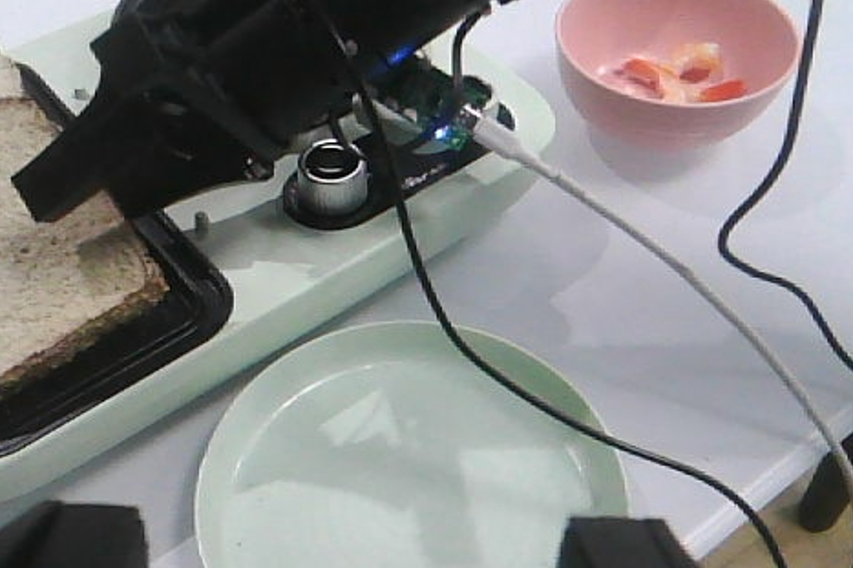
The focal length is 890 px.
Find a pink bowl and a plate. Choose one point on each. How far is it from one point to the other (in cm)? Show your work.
Pink bowl: pixel (627, 15), depth ≈ 55.5 cm
Plate: pixel (384, 499), depth ≈ 40.0 cm
Offset in the image plane ≈ 31.6 cm
Depth offset = 55.5 - 40.0 = 15.5 cm
Total distance = √(offset in the image plane² + depth offset²) = √(31.6² + 15.5²) = 35.2 cm
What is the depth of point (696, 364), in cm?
44.6
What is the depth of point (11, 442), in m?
0.359
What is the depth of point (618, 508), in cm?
38.5
